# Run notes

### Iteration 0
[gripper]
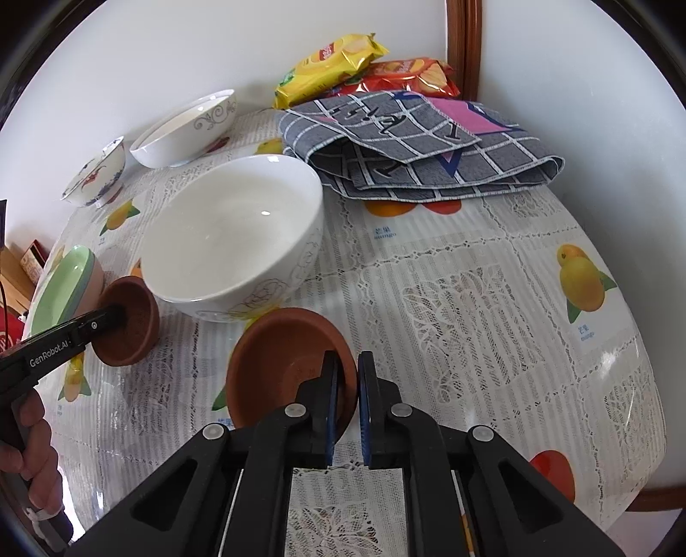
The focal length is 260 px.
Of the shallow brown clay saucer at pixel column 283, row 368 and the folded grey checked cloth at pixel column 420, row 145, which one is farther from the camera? folded grey checked cloth
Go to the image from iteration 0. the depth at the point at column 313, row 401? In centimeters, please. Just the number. 8.6
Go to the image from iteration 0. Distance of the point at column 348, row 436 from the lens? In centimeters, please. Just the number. 12.5

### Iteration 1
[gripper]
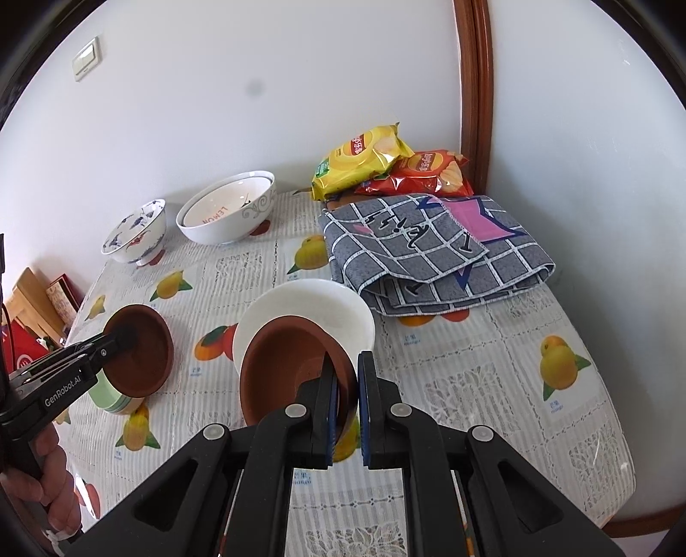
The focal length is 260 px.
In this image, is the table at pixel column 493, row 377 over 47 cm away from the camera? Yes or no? No

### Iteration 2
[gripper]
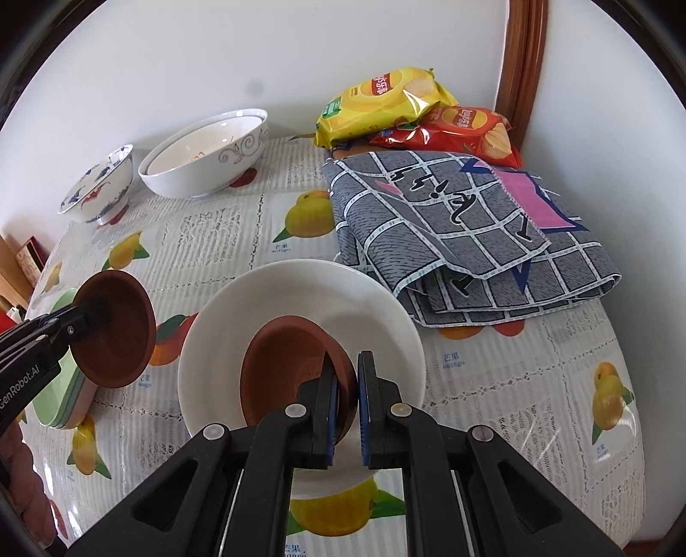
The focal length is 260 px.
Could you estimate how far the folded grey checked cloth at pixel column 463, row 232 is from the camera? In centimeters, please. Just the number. 20.0
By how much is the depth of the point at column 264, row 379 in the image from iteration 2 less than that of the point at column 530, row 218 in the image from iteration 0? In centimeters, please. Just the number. 6.2
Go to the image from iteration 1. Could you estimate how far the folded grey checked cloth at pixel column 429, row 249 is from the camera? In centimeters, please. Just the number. 30.9

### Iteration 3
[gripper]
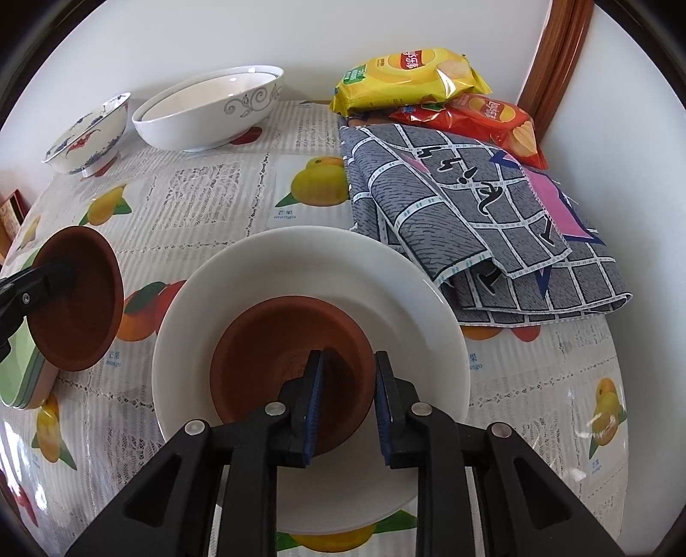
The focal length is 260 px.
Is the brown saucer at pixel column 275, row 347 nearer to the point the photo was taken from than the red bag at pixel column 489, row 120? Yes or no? Yes
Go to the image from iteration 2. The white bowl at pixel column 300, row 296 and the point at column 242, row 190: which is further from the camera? point at column 242, row 190

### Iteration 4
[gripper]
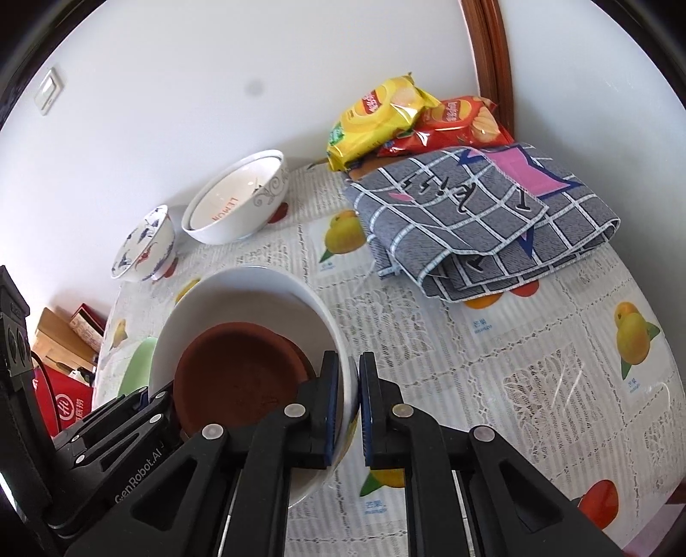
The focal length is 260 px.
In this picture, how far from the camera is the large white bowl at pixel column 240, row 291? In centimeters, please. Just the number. 14.4
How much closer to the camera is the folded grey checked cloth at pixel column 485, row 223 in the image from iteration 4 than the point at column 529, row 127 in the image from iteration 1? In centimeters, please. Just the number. 10.5
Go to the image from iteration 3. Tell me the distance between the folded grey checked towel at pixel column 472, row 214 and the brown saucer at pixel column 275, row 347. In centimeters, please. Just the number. 16.0
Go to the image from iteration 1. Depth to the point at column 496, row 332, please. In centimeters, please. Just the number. 25.1
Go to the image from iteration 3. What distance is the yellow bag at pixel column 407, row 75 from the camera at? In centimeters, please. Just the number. 21.9
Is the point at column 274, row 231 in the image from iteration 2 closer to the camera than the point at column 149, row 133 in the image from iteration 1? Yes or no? Yes
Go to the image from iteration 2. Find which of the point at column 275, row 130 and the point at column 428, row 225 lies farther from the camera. point at column 275, row 130
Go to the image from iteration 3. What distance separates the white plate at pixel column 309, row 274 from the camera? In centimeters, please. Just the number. 12.4
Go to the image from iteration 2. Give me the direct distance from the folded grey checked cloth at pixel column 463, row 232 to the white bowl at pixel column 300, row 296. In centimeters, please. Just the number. 14.2
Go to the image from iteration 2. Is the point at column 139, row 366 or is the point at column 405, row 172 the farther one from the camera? point at column 405, row 172
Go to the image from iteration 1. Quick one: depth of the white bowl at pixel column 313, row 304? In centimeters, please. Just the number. 25.7
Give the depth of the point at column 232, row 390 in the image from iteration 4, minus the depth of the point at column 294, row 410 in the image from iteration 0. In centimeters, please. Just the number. 4.2
